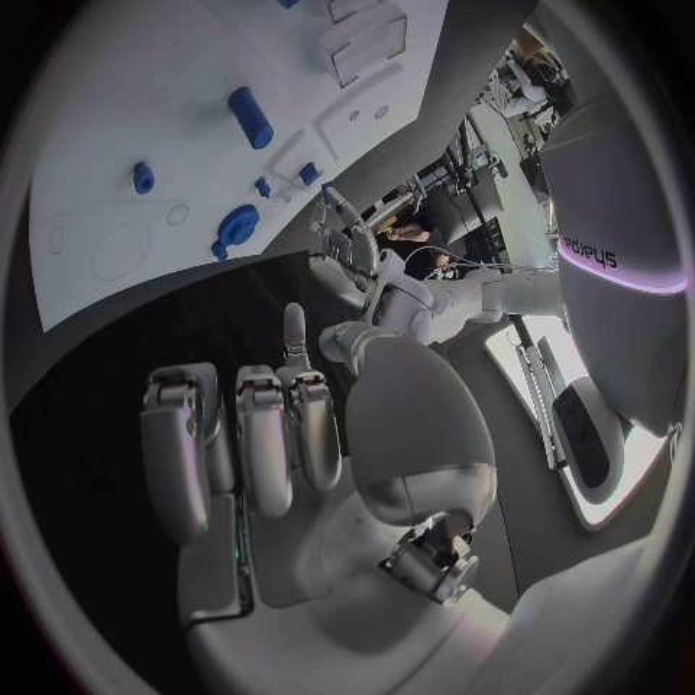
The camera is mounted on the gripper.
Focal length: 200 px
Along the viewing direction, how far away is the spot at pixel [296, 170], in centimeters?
about 20.6 centimeters
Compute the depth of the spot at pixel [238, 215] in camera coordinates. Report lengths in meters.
about 0.202 meters
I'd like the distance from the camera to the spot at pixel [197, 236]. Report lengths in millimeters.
about 181 millimeters
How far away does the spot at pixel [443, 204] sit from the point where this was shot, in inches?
about 51.9 inches
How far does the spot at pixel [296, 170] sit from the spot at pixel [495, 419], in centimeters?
about 239.2 centimeters
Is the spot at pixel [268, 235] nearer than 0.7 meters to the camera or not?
yes
